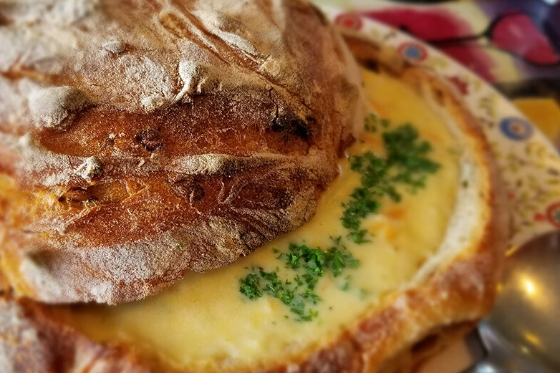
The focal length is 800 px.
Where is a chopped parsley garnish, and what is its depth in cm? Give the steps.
Location: (355, 210)
Edges: (280, 299), (417, 132)
Size in the image = sqrt((417 - 280)^2 + (299 - 132)^2) = 216 px
True size: about 6.5 cm
Distance = focal length * true size / size in the image = 800 * 6.5 / 216 = 24.1 cm
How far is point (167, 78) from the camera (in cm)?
21.6
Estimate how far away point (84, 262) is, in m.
0.217
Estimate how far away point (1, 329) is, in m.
0.222
